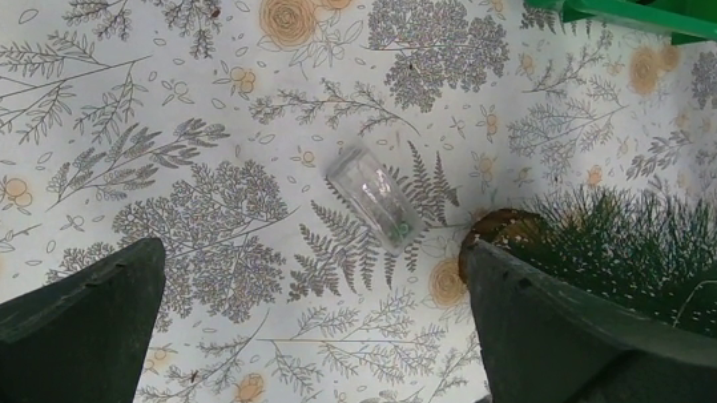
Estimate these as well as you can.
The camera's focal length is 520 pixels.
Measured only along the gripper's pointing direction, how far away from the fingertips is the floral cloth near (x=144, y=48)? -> The floral cloth is 6.8 inches ahead.
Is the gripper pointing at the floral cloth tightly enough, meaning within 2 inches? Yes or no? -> no
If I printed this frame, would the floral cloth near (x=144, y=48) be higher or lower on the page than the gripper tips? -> In the frame, the floral cloth near (x=144, y=48) appears higher than the gripper tips.
